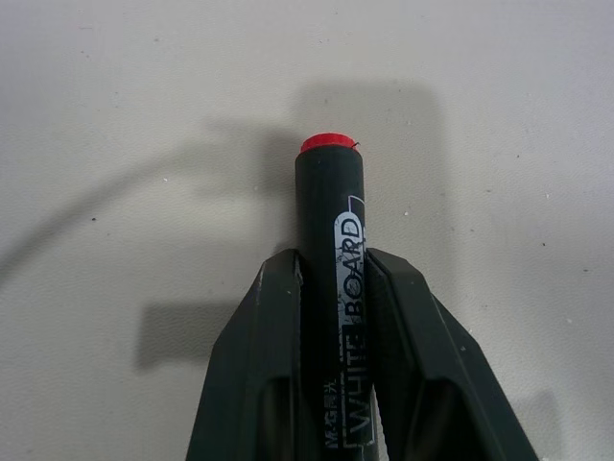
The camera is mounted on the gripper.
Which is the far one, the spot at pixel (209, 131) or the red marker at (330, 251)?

the spot at pixel (209, 131)

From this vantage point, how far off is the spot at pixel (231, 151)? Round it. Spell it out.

eleven centimetres

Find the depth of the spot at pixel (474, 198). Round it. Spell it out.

eleven centimetres

